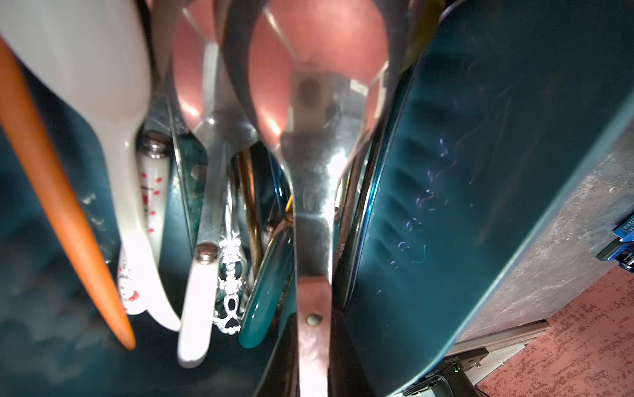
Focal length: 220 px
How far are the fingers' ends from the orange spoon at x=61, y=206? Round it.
10 cm

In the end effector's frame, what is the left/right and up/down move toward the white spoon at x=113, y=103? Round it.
6 cm to the left; 8 cm up

